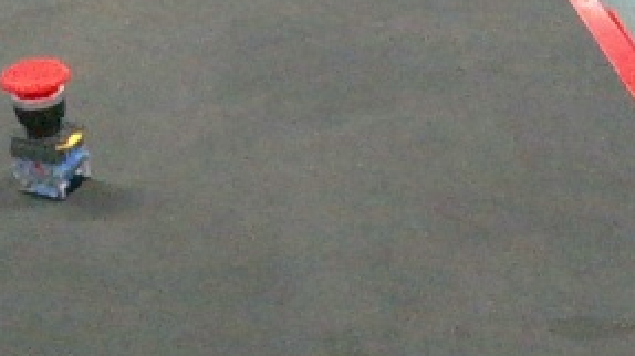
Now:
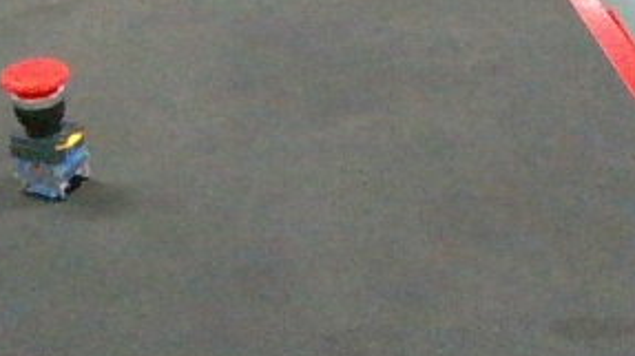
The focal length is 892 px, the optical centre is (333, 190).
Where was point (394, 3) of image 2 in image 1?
[395, 3]
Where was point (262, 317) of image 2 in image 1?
[262, 316]
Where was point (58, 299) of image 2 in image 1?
[59, 298]
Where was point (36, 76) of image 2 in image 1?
[37, 76]
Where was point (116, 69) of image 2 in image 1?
[116, 69]
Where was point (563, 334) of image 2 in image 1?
[562, 334]
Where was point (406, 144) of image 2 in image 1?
[406, 144]
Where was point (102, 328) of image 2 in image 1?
[103, 327]
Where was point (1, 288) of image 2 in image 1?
[1, 287]
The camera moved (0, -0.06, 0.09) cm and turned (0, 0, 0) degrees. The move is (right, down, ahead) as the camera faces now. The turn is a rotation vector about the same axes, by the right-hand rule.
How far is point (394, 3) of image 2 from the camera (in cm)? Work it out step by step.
In image 1: (395, 3)
Lens distortion: small
Without the rotation = (395, 3) rotated by (0, 0, 0) degrees = (395, 3)
Disparity in x = 395 - 394 = 1 px, too small to triangulate
Depth by eye ≈ 86.1 cm
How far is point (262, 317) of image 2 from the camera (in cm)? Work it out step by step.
In image 1: (262, 316)
Lens distortion: small
Without the rotation = (262, 316) rotated by (0, 0, 0) degrees = (262, 316)
Disparity in y = 316 - 317 = -1 px, too small to triangulate
Depth by eye ≈ 45.1 cm
